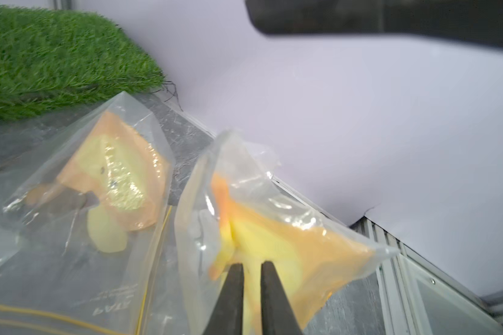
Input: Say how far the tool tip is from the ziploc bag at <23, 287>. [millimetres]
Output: It's 167 millimetres.
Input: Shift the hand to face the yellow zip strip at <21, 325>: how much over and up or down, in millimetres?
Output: About 147 millimetres to the left and 63 millimetres down.
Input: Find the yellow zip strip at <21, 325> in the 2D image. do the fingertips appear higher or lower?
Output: The fingertips are higher in the 2D image.
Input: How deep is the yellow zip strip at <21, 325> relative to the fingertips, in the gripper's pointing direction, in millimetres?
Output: 11 millimetres ahead.
